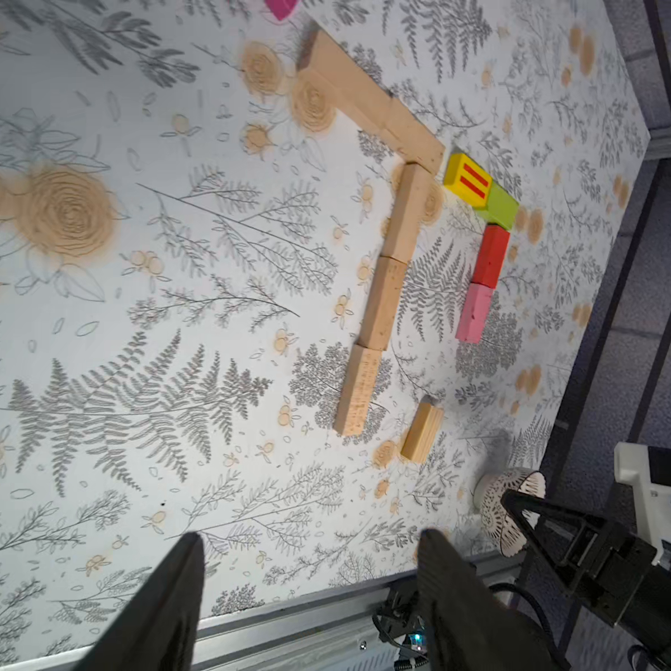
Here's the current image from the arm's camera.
Tell me how much farther the gripper must advance to line up with the long stem at [386, 289].
=> 24.1 cm
which way to nudge the arm for the long stem at [386, 289], left or right
=> Right
